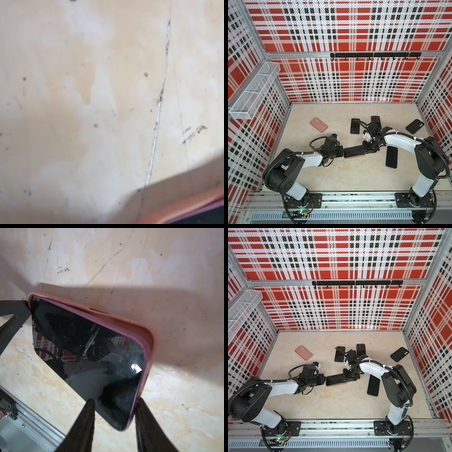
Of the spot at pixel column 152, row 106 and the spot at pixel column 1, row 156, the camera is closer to the spot at pixel column 1, row 156.
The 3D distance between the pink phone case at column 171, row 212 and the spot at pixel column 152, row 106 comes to 40 mm.
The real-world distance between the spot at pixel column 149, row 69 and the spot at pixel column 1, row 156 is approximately 63 mm.
